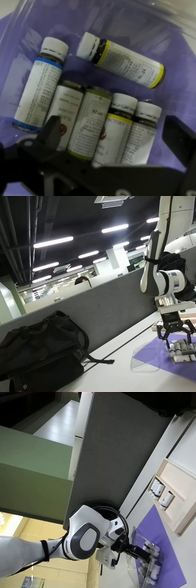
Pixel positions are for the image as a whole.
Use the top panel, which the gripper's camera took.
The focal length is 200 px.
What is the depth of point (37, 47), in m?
0.18
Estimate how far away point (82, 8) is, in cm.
18.8
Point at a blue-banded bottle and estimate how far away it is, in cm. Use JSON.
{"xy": [37, 89], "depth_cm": 15.6}
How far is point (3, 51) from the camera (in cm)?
17.6
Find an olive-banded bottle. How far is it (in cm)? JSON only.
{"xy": [90, 125], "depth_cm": 15.9}
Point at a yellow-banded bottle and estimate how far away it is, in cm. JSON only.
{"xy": [128, 62], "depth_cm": 17.1}
